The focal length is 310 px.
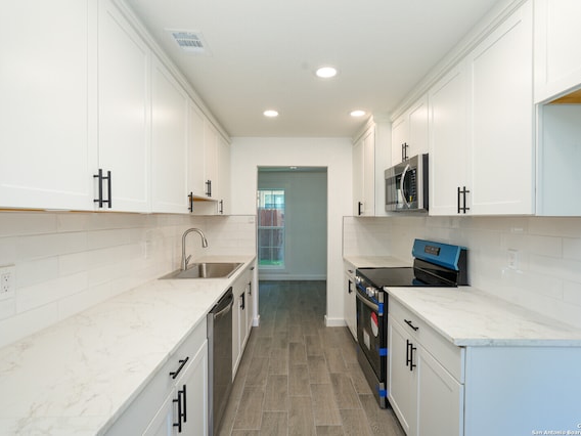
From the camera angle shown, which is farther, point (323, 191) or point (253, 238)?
point (323, 191)

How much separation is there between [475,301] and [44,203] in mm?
2103

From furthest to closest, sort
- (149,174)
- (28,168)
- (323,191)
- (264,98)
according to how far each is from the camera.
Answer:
(323,191)
(264,98)
(149,174)
(28,168)

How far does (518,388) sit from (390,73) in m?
1.95

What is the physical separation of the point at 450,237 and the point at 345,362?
60.5 inches

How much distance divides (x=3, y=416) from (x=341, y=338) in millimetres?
3253

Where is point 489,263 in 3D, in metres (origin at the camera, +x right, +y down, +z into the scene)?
(1.29, 0.29, 2.03)

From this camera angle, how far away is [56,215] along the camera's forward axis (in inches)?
56.9

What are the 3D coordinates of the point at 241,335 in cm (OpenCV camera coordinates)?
(-45, 109, 294)

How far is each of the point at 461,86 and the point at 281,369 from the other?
2.64 meters

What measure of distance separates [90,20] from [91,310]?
51.1 inches

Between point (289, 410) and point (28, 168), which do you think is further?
point (289, 410)

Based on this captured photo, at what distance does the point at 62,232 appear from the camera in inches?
58.2

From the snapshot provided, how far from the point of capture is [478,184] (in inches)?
65.1

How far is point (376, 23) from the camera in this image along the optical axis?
161 centimetres

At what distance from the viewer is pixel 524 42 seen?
1320 millimetres

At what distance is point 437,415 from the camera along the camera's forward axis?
1.52 m

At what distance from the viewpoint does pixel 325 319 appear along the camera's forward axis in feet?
13.4

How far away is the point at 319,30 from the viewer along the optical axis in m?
1.67

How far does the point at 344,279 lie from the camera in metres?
3.94

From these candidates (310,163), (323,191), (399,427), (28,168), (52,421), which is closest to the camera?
(52,421)

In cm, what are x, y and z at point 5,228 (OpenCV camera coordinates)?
(-106, 4, 119)

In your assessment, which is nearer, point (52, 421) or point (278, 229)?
point (52, 421)
